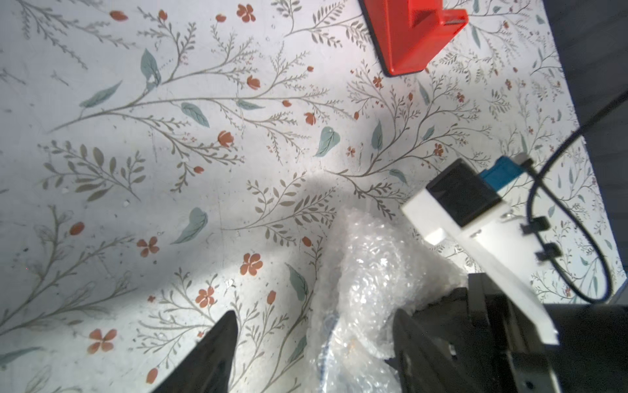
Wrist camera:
fingertip centering move for the red tape dispenser @ (413, 28) (inches): 3.7 right / 5.0 up
the bubble wrap @ (380, 273) lateral displacement from the fingertips (inches): 1.8 right
end effector approach offset of the red tape dispenser @ (413, 28) (inches): 7.5
